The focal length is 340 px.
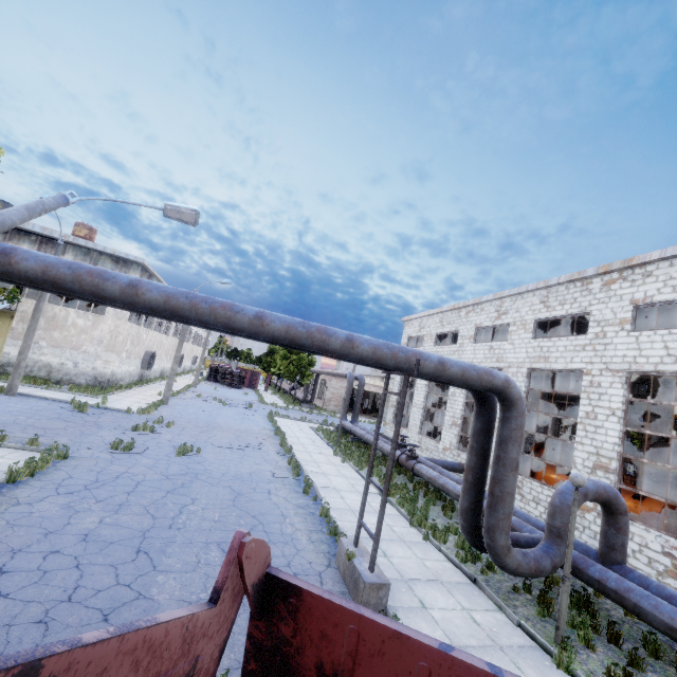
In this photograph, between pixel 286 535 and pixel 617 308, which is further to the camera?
pixel 617 308

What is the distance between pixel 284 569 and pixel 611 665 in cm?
678

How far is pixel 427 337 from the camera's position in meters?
26.8

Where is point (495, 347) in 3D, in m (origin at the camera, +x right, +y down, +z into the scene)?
(8.99, 0.51, 19.38)

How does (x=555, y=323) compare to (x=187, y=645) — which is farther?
(x=555, y=323)

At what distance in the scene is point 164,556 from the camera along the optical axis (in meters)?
7.07

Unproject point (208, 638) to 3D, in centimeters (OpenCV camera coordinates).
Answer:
(-78, 180, 203)

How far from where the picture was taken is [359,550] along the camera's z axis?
25.8 ft

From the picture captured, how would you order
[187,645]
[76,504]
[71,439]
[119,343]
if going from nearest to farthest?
[187,645]
[76,504]
[71,439]
[119,343]

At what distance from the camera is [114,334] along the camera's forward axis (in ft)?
81.7

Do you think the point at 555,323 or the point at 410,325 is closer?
the point at 555,323

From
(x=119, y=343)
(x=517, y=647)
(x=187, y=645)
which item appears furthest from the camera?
(x=119, y=343)

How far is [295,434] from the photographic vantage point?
24422 millimetres

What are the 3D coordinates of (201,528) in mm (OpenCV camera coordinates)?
(-3456, 4790, 8539)

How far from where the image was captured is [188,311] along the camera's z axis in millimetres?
6160

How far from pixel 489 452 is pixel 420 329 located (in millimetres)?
19965

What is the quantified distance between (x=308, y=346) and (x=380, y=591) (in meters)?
5.08

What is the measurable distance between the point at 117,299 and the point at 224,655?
587 cm

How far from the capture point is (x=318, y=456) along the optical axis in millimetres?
19078

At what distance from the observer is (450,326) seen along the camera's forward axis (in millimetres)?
24234

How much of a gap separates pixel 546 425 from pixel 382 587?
34880 mm

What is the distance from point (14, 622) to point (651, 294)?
18.7 metres

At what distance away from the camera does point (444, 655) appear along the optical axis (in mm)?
2080
